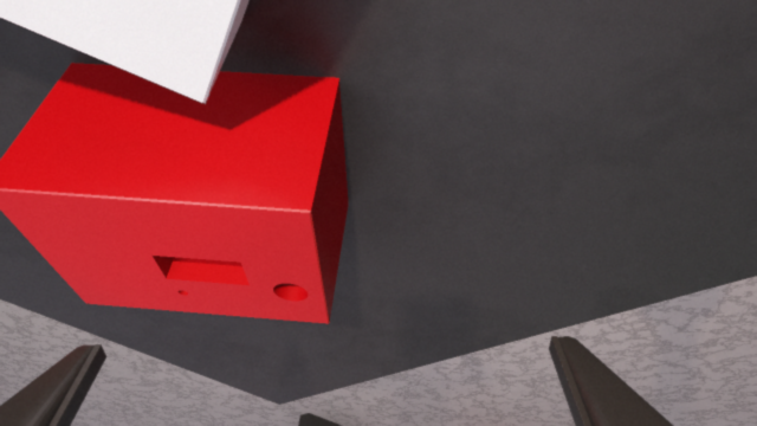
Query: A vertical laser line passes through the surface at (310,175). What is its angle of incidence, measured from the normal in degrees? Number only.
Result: 90
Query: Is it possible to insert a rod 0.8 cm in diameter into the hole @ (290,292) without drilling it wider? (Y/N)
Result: Y
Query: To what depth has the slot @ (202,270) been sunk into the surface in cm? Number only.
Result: 0.8
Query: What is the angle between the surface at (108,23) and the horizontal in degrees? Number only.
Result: 0
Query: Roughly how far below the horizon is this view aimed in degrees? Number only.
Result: 38
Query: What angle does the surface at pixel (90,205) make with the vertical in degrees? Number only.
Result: 90
